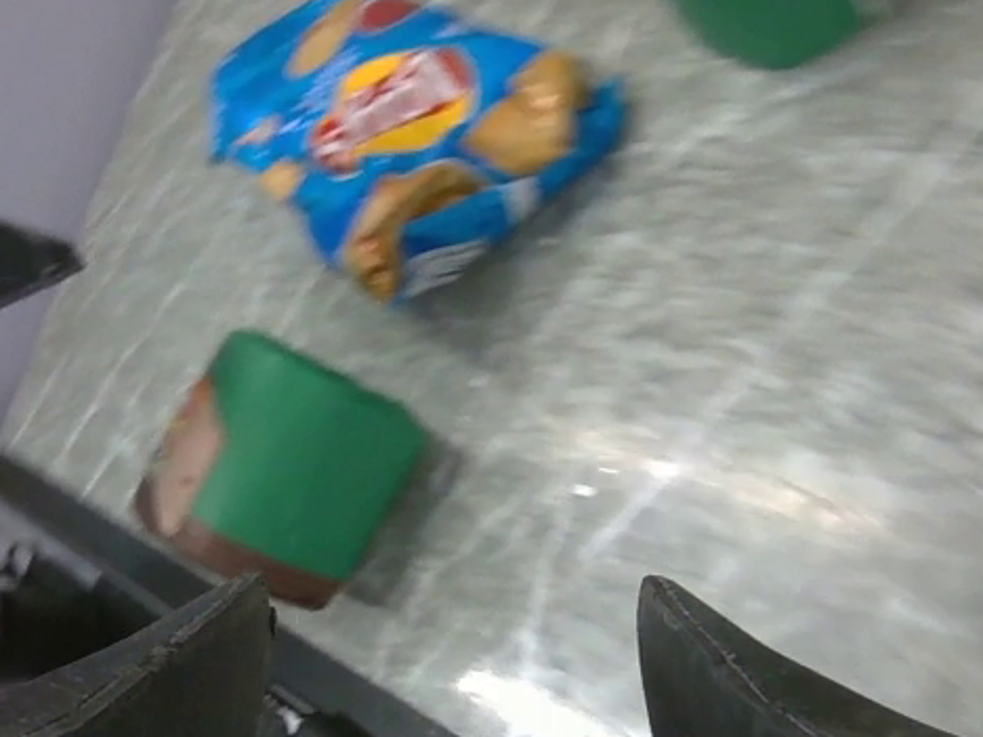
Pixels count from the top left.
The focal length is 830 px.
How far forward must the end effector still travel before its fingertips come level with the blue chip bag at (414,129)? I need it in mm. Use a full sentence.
To be level with the blue chip bag at (414,129), the gripper must still advance 349 millimeters.
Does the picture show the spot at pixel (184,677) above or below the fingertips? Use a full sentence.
The spot at pixel (184,677) appears below the fingertips in the picture.
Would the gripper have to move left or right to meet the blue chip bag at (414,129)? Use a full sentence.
To bring the tool in line with the blue chip bag at (414,129), nudge it left.
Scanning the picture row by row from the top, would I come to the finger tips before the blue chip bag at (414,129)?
No.
